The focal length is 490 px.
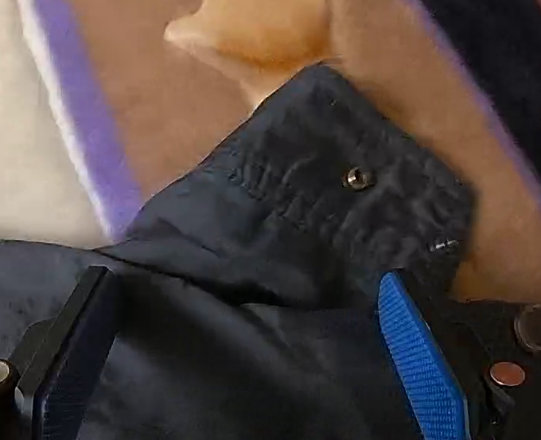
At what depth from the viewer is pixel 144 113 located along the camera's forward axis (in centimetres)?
15.8

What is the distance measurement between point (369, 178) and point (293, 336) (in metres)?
0.053

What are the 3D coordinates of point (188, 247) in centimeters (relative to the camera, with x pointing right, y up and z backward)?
(-2.3, -0.8, -13.6)

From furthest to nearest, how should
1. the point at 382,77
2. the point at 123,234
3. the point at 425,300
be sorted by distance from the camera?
1. the point at 382,77
2. the point at 123,234
3. the point at 425,300

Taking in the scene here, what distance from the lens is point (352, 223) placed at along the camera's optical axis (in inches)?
5.64

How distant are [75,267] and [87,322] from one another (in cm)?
4.0

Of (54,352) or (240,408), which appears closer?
(54,352)

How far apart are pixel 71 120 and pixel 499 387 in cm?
14.9

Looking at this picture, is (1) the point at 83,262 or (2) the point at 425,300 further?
(1) the point at 83,262

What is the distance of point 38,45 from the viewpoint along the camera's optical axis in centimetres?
16.4

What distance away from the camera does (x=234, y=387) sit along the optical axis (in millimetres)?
123

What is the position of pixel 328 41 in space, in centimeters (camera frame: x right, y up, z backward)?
(2.2, 6.5, -17.0)

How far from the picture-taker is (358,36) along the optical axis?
17.3cm

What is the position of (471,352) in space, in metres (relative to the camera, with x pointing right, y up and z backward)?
(0.038, -0.026, -0.087)

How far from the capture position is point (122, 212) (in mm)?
149

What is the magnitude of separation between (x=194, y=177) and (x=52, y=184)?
50 millimetres

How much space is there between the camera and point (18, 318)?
12.3 centimetres

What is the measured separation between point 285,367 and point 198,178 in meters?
0.059

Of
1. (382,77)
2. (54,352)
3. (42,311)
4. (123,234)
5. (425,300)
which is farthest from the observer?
(382,77)

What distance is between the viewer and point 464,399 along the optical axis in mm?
73

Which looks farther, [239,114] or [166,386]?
[239,114]

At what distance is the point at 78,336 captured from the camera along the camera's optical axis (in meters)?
0.090

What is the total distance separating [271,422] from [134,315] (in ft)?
0.150
